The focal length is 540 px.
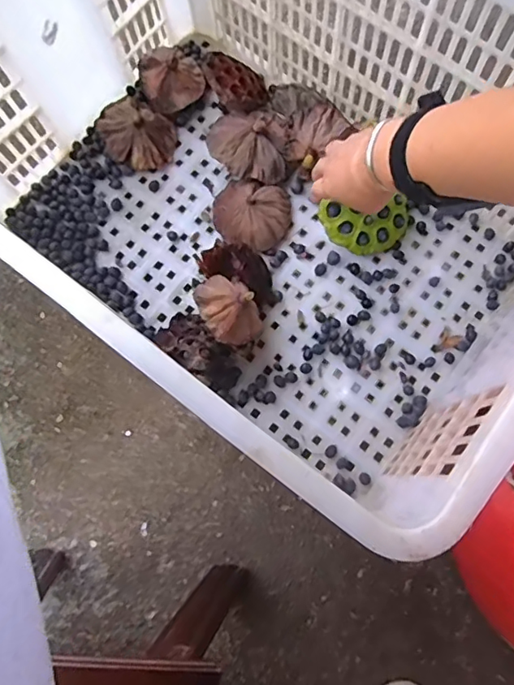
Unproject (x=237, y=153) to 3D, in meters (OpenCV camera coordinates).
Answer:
(-0.020, -0.224, 0.631)

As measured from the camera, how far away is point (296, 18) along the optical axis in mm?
591

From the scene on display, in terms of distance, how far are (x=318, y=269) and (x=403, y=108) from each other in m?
0.206

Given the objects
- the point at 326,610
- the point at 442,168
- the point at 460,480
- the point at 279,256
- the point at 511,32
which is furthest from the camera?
the point at 279,256

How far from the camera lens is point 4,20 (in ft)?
1.703

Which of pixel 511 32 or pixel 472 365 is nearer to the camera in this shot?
pixel 511 32

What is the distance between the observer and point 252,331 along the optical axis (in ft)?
1.895

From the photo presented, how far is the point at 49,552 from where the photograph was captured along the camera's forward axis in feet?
1.960

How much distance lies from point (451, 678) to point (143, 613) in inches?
13.02

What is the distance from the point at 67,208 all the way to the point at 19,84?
0.145m

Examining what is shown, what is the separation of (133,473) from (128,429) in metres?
0.050

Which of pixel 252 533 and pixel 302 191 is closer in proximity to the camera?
pixel 252 533

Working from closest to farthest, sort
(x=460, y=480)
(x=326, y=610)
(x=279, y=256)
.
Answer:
1. (x=460, y=480)
2. (x=326, y=610)
3. (x=279, y=256)

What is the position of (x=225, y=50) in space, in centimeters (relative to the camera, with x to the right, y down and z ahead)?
(-4.1, -40.3, 73.1)

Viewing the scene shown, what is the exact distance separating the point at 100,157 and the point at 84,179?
0.035 metres

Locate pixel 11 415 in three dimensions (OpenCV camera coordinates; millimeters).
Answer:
(-276, 82, 636)

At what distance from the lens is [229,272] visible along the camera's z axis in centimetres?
60.8

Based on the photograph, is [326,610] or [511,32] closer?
[511,32]

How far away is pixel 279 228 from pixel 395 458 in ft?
0.970

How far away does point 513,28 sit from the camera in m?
0.427

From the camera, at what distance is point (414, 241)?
25.37 inches

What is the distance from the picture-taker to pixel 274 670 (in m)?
0.571

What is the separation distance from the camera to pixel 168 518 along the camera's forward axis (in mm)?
609
